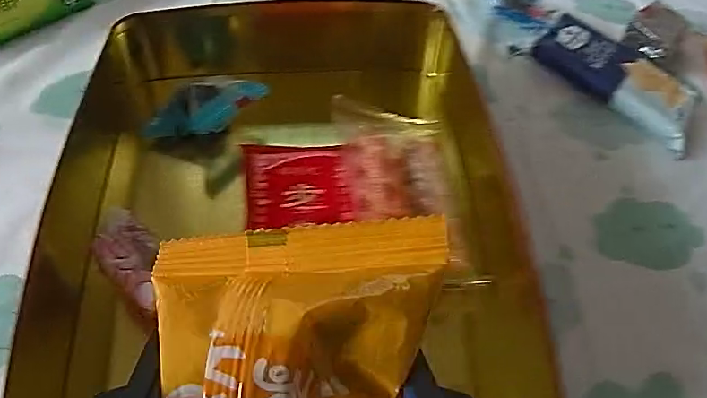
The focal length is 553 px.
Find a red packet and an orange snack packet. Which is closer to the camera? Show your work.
Red packet: at (302, 186), depth ≈ 24.5 cm
Orange snack packet: at (302, 350), depth ≈ 9.1 cm
Depths: 9.1 < 24.5
Closer to the camera: orange snack packet
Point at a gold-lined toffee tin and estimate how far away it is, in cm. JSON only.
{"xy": [73, 168], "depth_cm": 22.3}
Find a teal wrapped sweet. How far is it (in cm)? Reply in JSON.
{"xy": [203, 106], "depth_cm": 26.2}
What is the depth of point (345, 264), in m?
0.096
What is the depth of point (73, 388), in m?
0.201
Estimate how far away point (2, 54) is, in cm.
35.0
